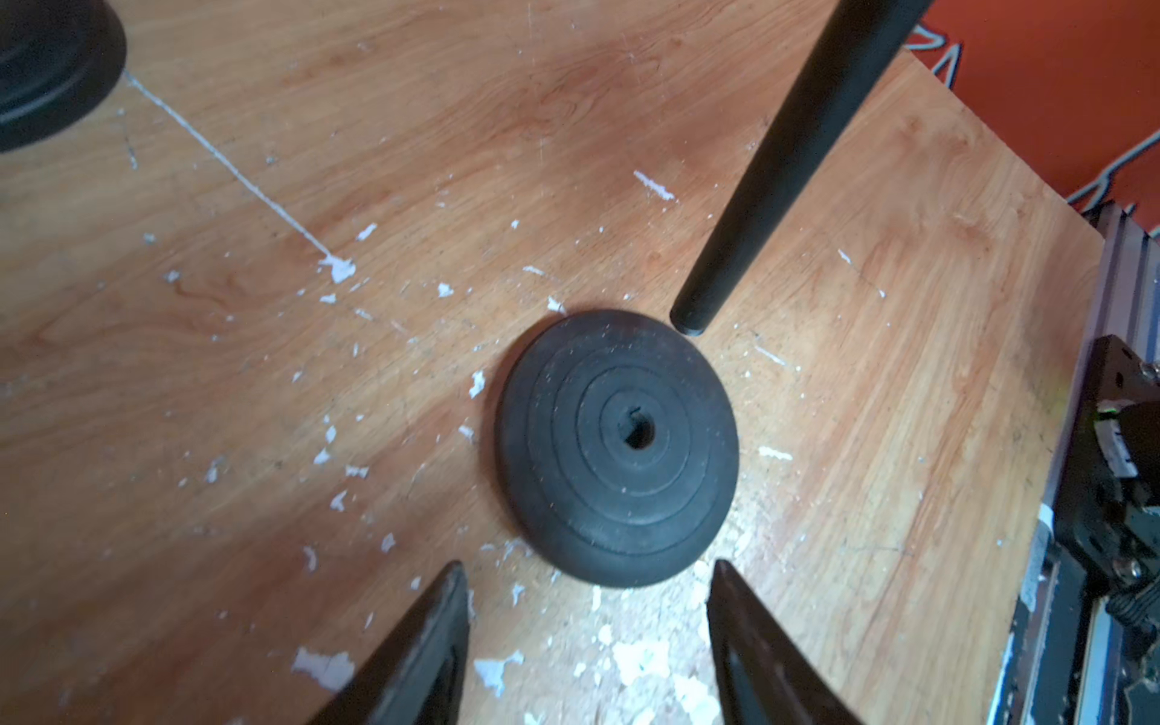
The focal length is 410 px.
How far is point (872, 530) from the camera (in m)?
0.21
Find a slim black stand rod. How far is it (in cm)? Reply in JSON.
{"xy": [867, 28], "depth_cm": 8.0}
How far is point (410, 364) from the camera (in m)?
0.17
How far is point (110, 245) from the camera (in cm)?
15.6
